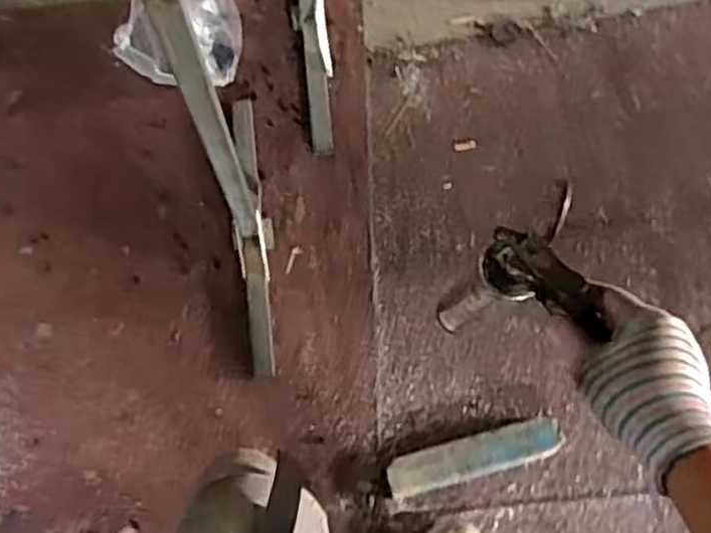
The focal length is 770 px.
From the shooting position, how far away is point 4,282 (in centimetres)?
163.2

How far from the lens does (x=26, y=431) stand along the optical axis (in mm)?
1551

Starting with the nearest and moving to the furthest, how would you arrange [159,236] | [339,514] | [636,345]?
[636,345], [339,514], [159,236]

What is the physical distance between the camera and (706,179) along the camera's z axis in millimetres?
1654

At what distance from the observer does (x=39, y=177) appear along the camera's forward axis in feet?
5.515

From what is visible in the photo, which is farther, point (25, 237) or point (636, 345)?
point (25, 237)

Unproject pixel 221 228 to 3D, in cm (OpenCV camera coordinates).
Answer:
(-28.0, -7.9, 160.6)

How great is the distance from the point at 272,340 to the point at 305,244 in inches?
8.28

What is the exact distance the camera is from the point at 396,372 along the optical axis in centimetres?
155.3

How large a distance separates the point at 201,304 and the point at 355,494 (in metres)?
0.497

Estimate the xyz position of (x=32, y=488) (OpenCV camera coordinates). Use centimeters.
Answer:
(-64.4, 44.2, 151.8)

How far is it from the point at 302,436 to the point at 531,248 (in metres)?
1.028

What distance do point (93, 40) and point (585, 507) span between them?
1425 mm

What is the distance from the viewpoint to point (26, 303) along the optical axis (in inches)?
63.90

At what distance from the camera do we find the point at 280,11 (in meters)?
1.736

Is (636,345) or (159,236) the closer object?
(636,345)

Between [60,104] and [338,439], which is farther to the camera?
[60,104]

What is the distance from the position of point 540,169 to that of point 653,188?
23.6 cm

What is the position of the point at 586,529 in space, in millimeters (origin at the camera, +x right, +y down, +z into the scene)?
(444, 505, 1489)

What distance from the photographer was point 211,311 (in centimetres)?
159.3

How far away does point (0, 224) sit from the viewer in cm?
166.0

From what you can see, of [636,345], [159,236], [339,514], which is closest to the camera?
[636,345]

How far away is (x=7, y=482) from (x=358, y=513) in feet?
2.276
